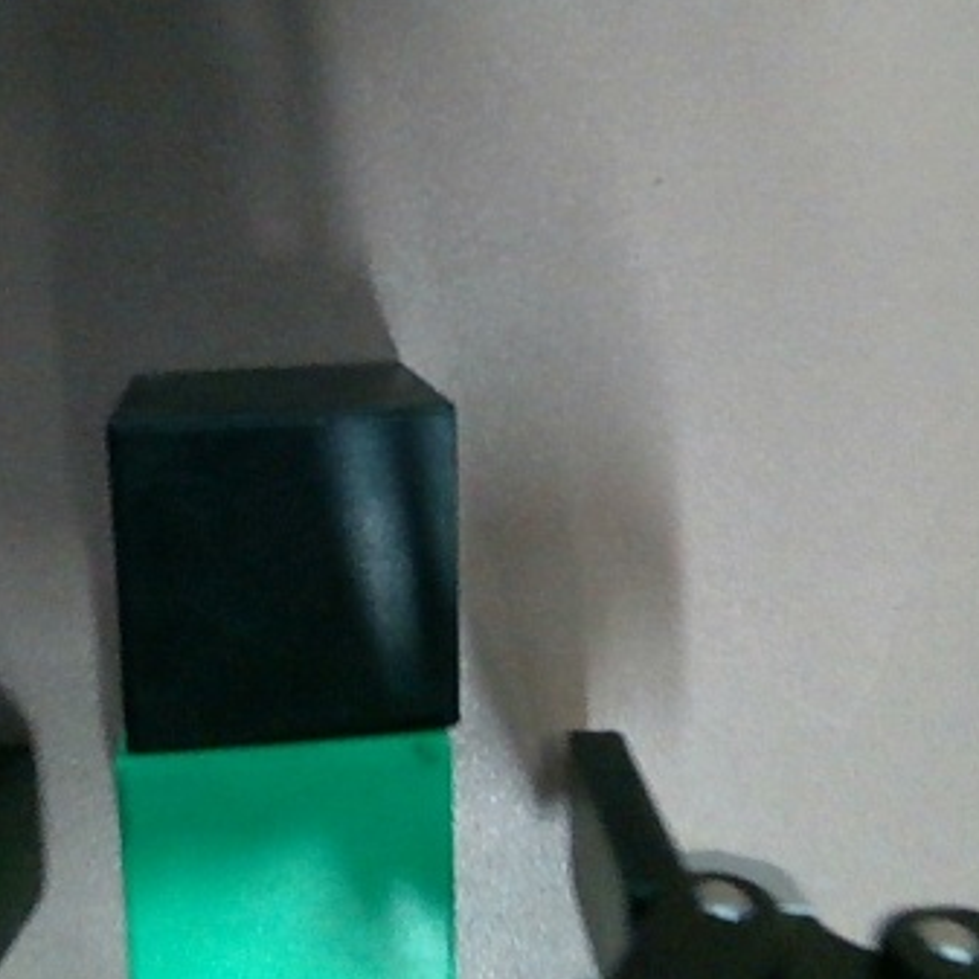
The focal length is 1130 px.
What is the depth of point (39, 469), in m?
0.143
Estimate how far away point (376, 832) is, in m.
0.116
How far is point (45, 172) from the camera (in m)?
0.140
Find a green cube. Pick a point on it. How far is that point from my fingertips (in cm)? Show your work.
Where the fingertips would meet: at (299, 771), depth ~ 16.4 cm
Green cube: at (291, 867), depth ~ 11.5 cm
Forward = object depth - fingertip depth = 11.5 - 16.4 = -4.9 cm
Right of the fingertips ~ 0.2 cm
Down from the fingertips ~ -0.8 cm
Total distance = sqrt(forward**2 + right**2 + down**2) = sqrt((-4.9)**2 + 0.2**2 + (-0.8)**2) = 5.0 cm
